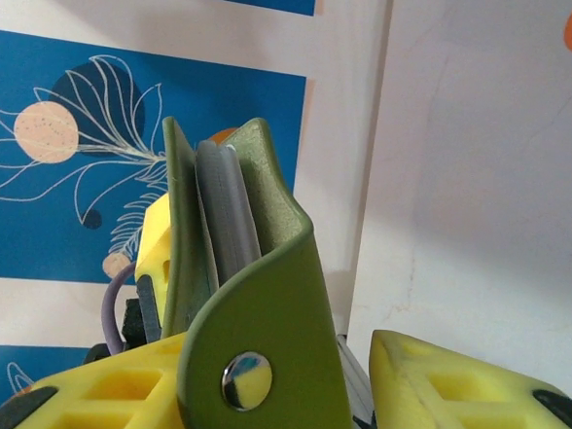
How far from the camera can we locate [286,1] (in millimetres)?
672

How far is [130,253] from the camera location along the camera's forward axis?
0.689 meters

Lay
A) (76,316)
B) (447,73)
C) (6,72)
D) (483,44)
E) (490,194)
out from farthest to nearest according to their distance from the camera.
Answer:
(76,316)
(6,72)
(447,73)
(483,44)
(490,194)

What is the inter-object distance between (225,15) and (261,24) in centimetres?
6.4

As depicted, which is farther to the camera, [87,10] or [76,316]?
[76,316]

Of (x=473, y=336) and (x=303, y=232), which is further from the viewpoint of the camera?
(x=473, y=336)

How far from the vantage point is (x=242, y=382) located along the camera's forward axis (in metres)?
0.070

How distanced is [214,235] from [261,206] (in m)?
0.013

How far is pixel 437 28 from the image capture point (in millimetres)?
500

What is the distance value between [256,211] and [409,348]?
4.5 centimetres

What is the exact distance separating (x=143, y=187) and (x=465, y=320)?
54.4 cm

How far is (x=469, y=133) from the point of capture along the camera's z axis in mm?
416

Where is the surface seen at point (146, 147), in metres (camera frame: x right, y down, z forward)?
(-0.244, -0.117, 0.667)

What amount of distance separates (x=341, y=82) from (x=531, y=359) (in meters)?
0.551

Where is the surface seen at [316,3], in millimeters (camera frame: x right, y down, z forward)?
(55, -381, 681)

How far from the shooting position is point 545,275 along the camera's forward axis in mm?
302

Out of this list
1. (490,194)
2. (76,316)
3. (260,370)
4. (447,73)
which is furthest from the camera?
(76,316)

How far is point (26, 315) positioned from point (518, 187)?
777mm

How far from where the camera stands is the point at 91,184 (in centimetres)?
66.2

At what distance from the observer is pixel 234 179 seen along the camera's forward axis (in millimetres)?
90

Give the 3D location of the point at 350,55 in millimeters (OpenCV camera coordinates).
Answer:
(121, -295, 706)

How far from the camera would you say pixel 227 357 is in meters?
0.069

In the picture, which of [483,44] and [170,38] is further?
[170,38]
